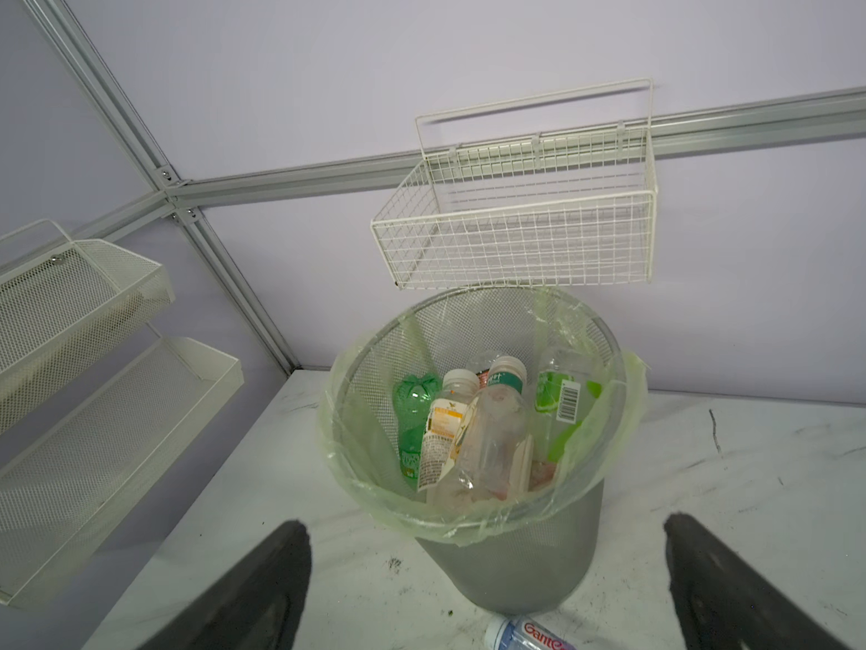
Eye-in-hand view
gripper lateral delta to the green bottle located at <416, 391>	left: 7 cm
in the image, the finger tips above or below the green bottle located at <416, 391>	below
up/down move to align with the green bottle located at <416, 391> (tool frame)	down: 16 cm
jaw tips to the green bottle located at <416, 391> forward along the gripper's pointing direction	27 cm
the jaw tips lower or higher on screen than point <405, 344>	lower
